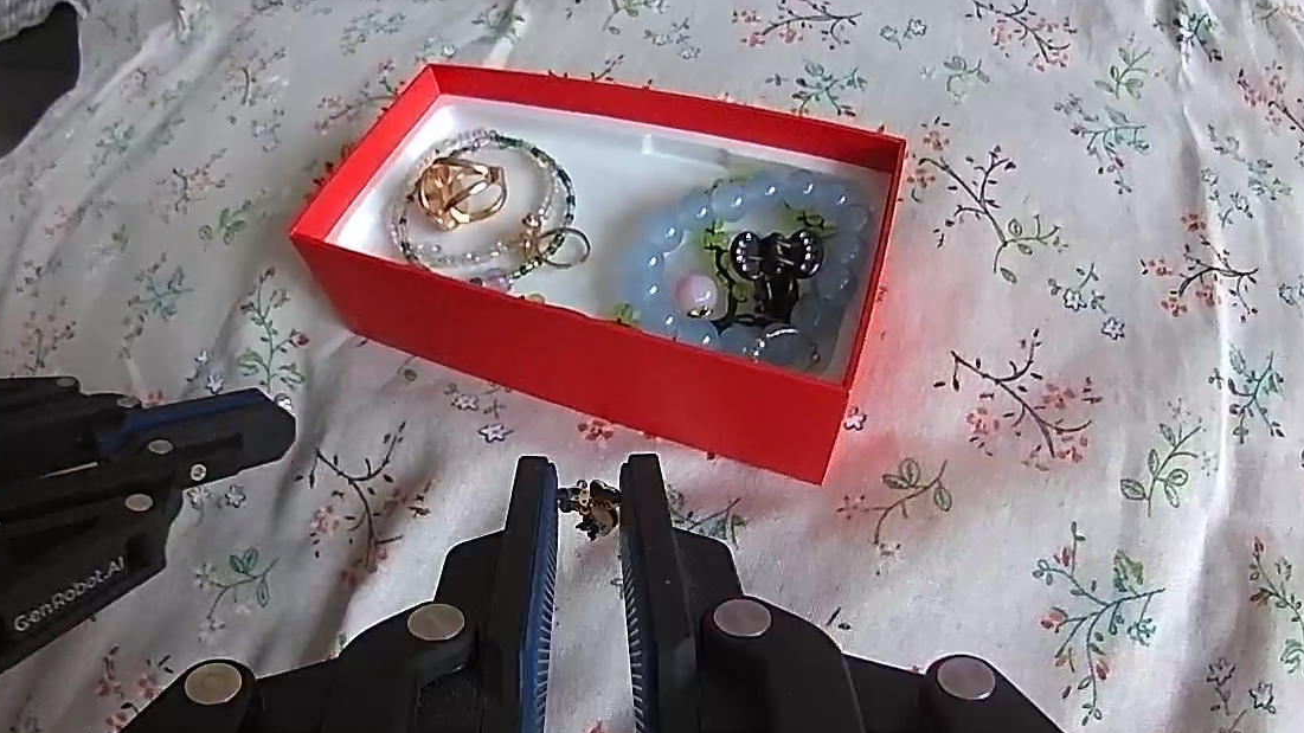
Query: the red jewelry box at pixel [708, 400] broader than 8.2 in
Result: no
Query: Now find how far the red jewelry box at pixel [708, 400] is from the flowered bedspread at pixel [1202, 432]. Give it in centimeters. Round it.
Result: 17 cm
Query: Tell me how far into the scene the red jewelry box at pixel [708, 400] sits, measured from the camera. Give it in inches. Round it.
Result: 8 in
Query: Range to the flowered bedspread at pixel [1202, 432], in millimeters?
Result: 174 mm
